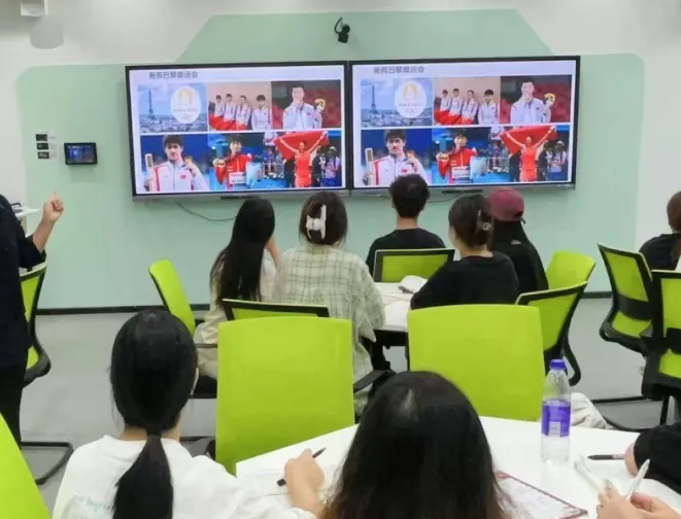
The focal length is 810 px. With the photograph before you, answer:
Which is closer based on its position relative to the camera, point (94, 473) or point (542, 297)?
point (94, 473)

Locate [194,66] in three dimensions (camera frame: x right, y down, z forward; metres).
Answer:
(-1.14, -1.49, 6.30)

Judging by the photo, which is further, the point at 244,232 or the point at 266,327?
the point at 244,232

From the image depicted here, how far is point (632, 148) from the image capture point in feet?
22.1

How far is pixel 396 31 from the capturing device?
650 cm

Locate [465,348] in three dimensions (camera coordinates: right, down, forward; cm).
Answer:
(39, 28, 255)

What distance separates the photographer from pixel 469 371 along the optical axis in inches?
100

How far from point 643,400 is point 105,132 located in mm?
4428

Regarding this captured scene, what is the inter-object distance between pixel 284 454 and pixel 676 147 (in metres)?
5.77

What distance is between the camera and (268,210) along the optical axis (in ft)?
11.0

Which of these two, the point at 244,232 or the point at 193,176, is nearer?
the point at 244,232

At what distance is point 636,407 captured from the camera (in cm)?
444

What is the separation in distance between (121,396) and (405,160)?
209 inches

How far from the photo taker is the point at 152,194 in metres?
6.44

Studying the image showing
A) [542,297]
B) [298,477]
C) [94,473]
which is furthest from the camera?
[542,297]

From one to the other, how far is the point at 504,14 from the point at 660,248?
305 cm

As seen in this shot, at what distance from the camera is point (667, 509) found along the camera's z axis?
5.19 feet

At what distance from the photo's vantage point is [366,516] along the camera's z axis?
3.38 ft

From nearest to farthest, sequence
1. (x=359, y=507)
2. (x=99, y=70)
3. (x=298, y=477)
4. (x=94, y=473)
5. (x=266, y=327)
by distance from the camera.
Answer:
(x=359, y=507), (x=94, y=473), (x=298, y=477), (x=266, y=327), (x=99, y=70)

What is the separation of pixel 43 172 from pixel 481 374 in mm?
4940

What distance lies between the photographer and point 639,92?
6.68 meters

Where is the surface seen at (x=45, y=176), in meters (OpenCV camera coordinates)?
(-2.37, -0.66, 6.46)

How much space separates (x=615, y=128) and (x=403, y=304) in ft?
12.6
